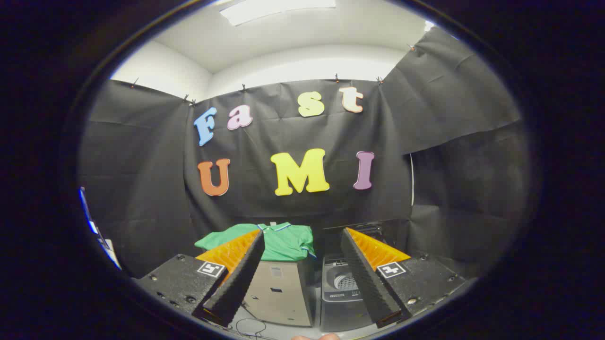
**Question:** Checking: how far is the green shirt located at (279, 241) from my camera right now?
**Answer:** 0.466 metres

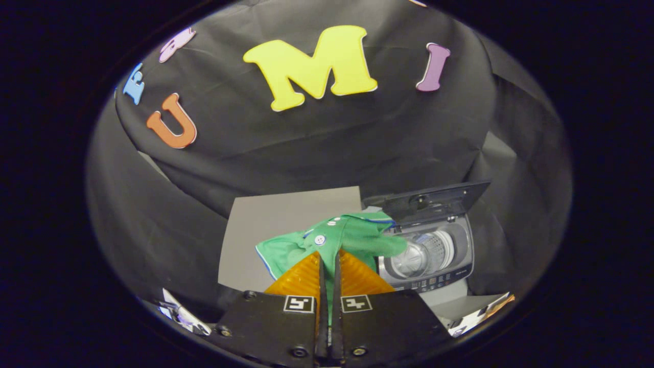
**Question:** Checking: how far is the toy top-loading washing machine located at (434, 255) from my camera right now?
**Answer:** 0.514 metres

